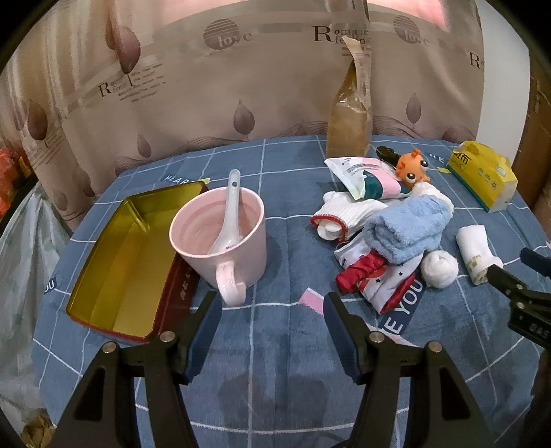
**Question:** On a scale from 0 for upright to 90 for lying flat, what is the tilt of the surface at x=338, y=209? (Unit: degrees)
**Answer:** 69°

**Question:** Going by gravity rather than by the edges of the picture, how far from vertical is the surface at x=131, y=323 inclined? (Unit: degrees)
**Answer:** 89°

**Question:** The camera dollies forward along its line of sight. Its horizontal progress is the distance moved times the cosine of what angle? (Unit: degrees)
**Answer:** 44°

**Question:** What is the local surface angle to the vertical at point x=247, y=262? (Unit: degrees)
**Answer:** 6°

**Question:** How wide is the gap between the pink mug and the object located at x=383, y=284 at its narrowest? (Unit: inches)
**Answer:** 2.7 inches

